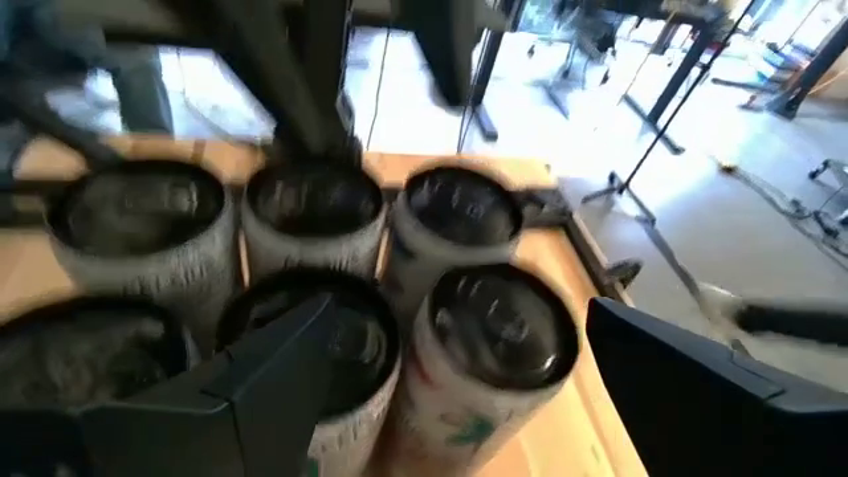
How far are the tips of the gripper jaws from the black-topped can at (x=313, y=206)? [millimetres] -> It's 85mm.
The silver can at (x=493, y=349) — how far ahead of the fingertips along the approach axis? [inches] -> The silver can at (x=493, y=349) is 0.9in ahead.
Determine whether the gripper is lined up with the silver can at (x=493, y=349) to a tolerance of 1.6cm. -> no
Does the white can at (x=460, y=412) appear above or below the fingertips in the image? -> In the image, the white can at (x=460, y=412) is below the fingertips.
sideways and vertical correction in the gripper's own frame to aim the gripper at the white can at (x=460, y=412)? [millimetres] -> Move 1mm to the left and 49mm down.
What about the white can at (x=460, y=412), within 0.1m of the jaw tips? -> yes
